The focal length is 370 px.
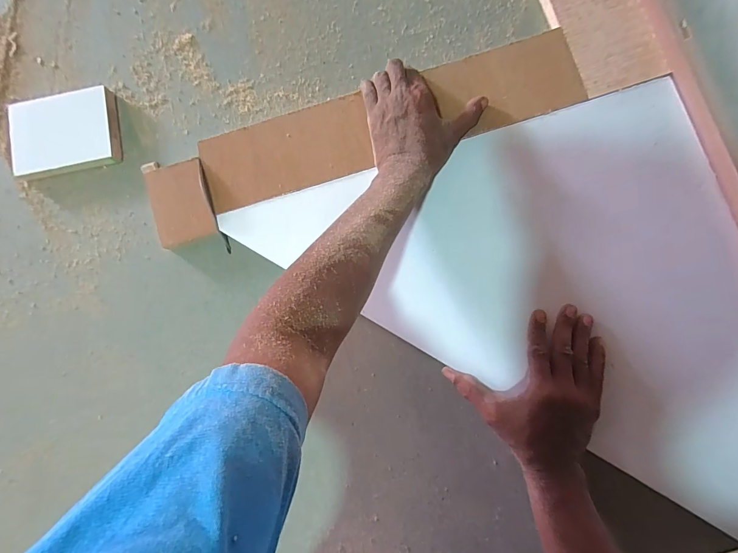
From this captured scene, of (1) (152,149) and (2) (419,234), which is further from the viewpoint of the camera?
(1) (152,149)

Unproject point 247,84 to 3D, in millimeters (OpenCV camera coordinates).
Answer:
(-165, -262, 505)

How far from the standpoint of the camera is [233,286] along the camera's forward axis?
0.47 m

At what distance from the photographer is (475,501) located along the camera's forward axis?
0.42m

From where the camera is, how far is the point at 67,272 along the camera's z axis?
48.4 centimetres

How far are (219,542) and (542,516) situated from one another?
0.34m

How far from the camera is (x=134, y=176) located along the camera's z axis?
19.38 inches

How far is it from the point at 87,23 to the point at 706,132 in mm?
829

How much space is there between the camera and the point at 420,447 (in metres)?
0.43

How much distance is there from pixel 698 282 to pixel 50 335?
0.79m

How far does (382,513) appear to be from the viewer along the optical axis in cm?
42.8

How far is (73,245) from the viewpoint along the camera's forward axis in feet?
1.60

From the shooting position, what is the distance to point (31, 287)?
0.49 meters

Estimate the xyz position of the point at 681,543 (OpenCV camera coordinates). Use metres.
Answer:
(0.334, 0.286, 0.395)

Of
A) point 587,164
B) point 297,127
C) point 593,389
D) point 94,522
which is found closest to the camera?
point 94,522

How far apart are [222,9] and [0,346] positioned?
543mm

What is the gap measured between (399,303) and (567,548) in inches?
11.05

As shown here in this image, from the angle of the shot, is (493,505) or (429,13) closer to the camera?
(493,505)

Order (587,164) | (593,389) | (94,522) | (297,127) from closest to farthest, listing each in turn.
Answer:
(94,522), (593,389), (587,164), (297,127)

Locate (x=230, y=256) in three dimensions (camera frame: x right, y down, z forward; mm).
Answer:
(-176, -25, 472)

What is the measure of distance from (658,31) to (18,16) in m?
0.88

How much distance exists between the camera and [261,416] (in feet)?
0.61

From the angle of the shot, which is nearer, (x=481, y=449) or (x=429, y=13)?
(x=481, y=449)
